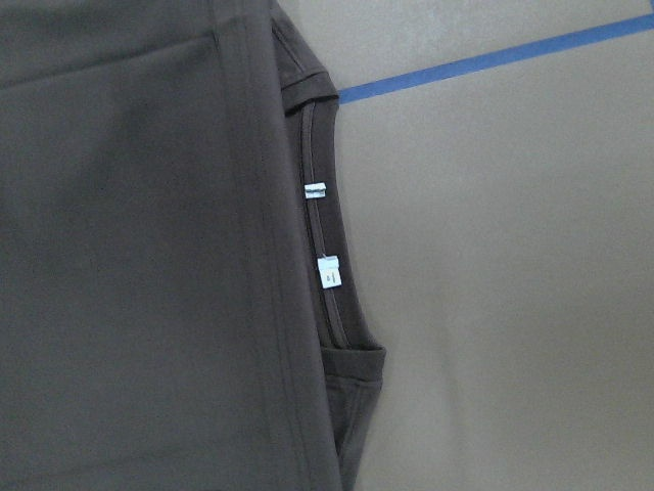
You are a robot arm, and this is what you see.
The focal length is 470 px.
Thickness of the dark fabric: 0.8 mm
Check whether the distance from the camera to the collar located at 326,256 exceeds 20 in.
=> no
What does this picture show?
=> A dark grey garment lies folded on a plain light brown surface, with its neckline and two small pale tags showing.
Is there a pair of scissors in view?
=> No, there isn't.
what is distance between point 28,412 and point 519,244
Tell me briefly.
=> Straight line: 13.2 in.
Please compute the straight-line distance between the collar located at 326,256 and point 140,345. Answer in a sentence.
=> They're about 5.3 in apart.
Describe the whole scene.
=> A dark grey piece of clothing covers the left side of the view, with its neck opening facing right. Two small pale tags are attached inside the neckline. The rest of the view is a plain tan surface with a strip of blue tape running across its upper part.
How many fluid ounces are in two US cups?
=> There are 16 US fluid ounces in two US cups.
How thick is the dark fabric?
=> The dark fabric is 0.8 mm thick.
